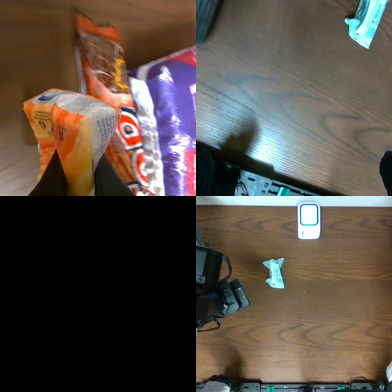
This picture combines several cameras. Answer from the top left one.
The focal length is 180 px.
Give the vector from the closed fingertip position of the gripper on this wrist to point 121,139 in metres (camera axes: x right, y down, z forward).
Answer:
(0.029, -0.003, 0.042)

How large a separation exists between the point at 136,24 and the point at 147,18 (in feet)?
0.06

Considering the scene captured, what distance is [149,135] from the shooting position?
0.15 metres

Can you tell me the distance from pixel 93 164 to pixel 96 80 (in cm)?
7.6

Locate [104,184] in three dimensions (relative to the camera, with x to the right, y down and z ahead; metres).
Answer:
(0.002, 0.030, 0.061)

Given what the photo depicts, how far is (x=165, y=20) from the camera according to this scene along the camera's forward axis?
211 mm

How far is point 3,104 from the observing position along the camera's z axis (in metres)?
0.12

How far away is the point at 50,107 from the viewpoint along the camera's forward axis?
3.43 inches

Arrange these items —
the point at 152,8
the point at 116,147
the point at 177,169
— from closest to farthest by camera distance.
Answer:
1. the point at 116,147
2. the point at 177,169
3. the point at 152,8

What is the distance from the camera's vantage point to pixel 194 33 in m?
0.25

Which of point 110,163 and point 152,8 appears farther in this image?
point 152,8

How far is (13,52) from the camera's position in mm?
120

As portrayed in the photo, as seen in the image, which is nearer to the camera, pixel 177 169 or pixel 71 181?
pixel 71 181

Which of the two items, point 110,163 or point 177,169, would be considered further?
point 177,169

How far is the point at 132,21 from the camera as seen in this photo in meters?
0.18

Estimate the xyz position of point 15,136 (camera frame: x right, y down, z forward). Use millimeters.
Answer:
(-62, 29, 127)

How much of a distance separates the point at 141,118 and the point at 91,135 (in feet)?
0.29

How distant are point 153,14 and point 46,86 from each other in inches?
5.61

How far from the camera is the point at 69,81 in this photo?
0.486ft

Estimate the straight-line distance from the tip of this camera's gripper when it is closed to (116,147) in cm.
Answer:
4.9

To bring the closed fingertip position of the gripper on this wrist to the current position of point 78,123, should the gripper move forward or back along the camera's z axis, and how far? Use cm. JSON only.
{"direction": "back", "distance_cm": 2.7}

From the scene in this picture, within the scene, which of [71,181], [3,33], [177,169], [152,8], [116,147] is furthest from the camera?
[152,8]

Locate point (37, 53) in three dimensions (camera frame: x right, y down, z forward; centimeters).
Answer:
(-4.6, -3.4, 13.0)

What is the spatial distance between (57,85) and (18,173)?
0.08 m

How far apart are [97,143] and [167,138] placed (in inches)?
3.85

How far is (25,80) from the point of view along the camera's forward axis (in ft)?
0.42

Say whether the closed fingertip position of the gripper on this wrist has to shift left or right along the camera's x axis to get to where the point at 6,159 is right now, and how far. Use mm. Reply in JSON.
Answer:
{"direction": "left", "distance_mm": 56}
